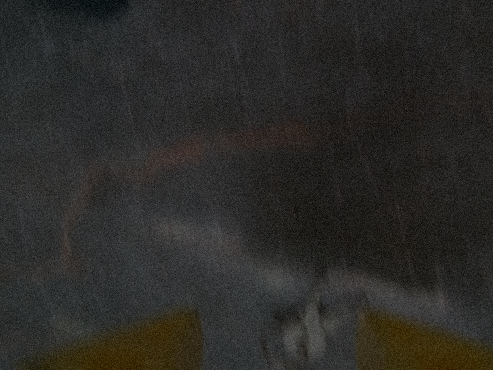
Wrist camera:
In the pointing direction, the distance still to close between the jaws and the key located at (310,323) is 21 millimetres.
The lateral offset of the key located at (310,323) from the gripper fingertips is 10 millimetres to the right.
